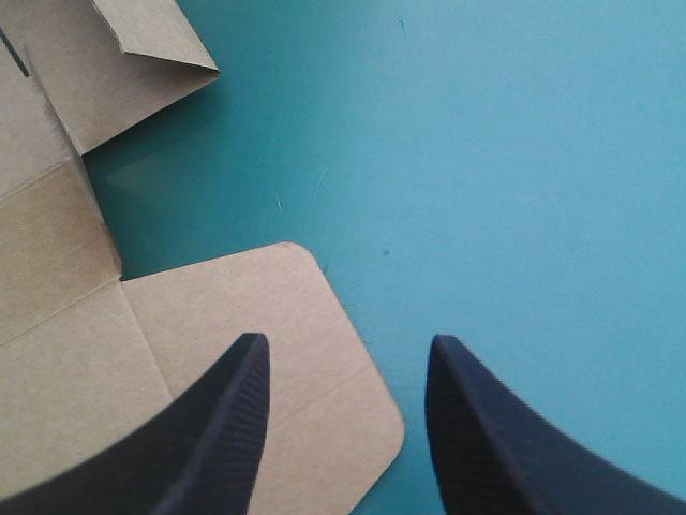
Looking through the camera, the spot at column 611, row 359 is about 11 in away.
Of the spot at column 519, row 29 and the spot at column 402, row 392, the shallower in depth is the spot at column 402, row 392.
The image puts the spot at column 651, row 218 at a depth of 12 in.
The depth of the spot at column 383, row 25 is 15 in.
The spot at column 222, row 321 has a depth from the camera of 12 in.
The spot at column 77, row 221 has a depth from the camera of 13 in.
